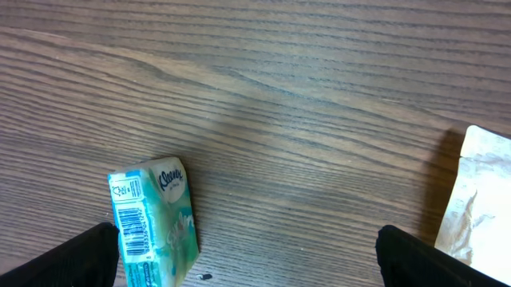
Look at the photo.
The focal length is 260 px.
(1) To get my fingers lined up with the teal tissue pack at (149, 192), which way and how far do I move sideways? Answer in cm. Digits only. Use signs: + is right.
Solution: -5.3
(2) How far ahead, along the approach direction, is the teal tissue pack at (149, 192) from the gripper fingers? Answer in cm. Digits only.
Solution: 3.7
